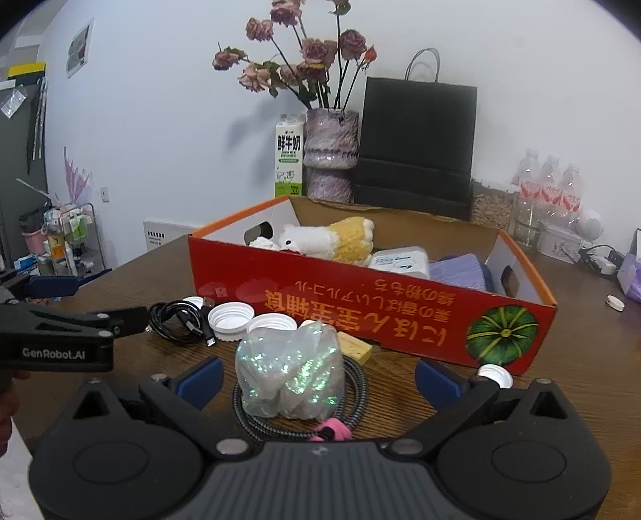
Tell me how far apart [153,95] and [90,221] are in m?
0.88

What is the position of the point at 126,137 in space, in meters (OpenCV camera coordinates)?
(-0.886, -0.696, 1.014)

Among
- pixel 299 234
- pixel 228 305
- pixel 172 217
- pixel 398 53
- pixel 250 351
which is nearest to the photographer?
pixel 250 351

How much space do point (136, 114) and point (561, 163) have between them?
1527 mm

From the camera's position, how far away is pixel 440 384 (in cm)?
10.7

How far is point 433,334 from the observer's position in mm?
218

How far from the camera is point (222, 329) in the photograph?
0.24m

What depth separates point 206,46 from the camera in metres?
0.72

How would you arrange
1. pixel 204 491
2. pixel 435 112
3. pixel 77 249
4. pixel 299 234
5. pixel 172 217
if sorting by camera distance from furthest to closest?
1. pixel 77 249
2. pixel 172 217
3. pixel 435 112
4. pixel 299 234
5. pixel 204 491

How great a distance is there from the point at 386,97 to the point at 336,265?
53.3 centimetres

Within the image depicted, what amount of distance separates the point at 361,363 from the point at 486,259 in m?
0.28

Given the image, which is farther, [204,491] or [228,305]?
[228,305]

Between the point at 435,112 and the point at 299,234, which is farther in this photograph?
the point at 435,112

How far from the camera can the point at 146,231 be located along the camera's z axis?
1185mm

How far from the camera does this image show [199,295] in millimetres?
292

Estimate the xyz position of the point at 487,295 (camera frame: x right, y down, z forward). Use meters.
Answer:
(0.118, 0.004, 0.188)

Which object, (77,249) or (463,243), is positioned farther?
(77,249)

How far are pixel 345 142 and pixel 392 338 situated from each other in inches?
21.35

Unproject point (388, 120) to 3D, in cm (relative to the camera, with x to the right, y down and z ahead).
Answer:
(14.7, -36.9, 56.4)

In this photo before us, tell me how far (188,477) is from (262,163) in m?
0.92

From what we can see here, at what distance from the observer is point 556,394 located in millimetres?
66

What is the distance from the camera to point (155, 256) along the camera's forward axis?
16.13 inches

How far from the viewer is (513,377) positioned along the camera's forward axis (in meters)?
0.21
